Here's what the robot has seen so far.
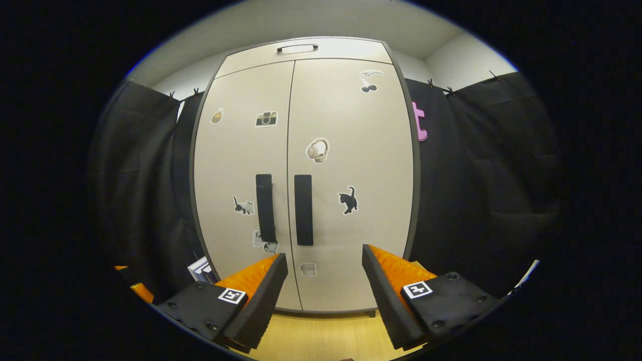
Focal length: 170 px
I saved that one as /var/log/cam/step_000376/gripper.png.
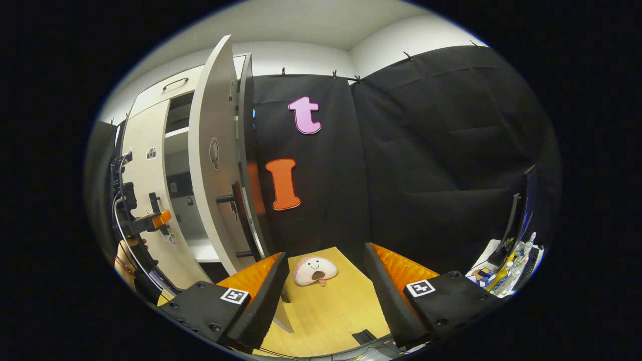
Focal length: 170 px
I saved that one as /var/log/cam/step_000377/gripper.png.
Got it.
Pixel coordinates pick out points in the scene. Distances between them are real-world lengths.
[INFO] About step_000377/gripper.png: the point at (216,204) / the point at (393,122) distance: 42.4 inches
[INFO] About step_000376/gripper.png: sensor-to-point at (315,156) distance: 12.0 inches
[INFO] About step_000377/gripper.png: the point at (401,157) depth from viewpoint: 36.4 inches
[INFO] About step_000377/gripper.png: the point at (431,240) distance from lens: 31.5 inches
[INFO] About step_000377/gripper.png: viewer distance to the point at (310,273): 25.7 inches
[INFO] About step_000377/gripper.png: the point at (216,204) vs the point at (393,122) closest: the point at (216,204)
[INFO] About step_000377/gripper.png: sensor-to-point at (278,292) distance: 3.9 inches
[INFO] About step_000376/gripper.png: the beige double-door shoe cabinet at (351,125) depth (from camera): 11.7 inches
